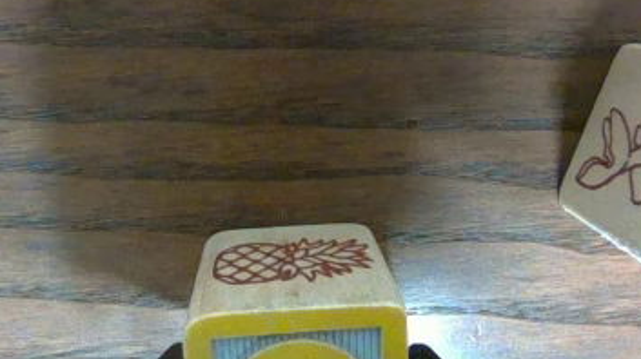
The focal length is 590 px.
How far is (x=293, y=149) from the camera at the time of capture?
10.1cm

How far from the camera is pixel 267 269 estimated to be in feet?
0.292

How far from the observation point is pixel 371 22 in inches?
3.79

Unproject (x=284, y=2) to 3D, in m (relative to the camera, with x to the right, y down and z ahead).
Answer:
(-0.006, -0.028, 0.094)

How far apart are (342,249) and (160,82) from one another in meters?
0.040

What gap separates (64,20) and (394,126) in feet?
0.187

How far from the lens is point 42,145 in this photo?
9.7 cm

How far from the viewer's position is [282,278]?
0.086 meters

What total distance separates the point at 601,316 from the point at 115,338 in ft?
0.303

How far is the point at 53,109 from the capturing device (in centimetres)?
9.6

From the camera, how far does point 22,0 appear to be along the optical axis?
91 mm

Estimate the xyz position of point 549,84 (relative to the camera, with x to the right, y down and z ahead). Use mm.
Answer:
(39, -16, 102)

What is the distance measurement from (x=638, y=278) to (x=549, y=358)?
0.023m

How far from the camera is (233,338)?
0.078 m

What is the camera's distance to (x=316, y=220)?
0.345 ft

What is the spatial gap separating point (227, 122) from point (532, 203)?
56 millimetres

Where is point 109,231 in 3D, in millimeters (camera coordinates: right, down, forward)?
(-37, 9, 102)

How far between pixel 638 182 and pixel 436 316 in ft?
0.142
